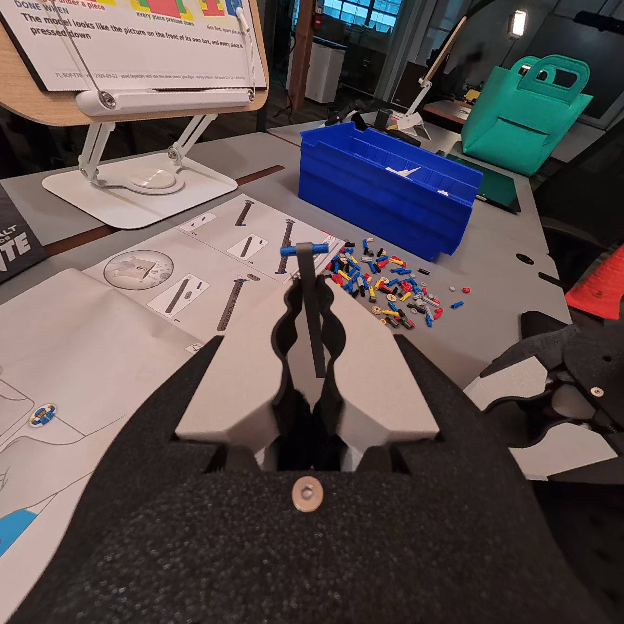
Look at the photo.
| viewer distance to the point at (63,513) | 14.3cm |
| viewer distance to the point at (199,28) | 29.4cm |
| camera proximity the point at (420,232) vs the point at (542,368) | The point at (542,368) |
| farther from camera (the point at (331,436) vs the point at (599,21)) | The point at (599,21) |
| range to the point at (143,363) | 19.8cm |
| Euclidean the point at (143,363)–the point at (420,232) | 39.6cm |
